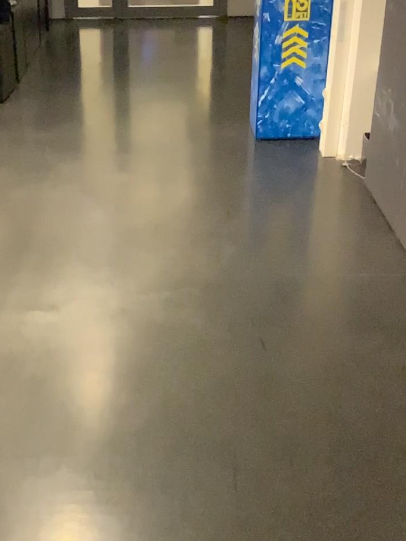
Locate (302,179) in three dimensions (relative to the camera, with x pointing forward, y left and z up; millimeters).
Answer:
(4549, -477, 433)

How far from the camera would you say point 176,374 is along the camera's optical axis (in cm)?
285

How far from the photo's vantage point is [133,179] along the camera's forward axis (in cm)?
450

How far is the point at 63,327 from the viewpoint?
312cm

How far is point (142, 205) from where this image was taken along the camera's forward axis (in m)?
4.19

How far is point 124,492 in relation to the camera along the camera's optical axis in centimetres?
230

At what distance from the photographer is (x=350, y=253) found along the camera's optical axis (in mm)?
3757

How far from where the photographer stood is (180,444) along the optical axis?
8.21 feet

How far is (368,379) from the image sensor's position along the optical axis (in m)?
2.85

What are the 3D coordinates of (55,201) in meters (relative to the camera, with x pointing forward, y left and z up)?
(4.22, 0.67, 0.32)

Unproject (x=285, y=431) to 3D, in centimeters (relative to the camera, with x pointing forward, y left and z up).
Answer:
(257, -23, -45)

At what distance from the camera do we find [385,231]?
3.95 meters
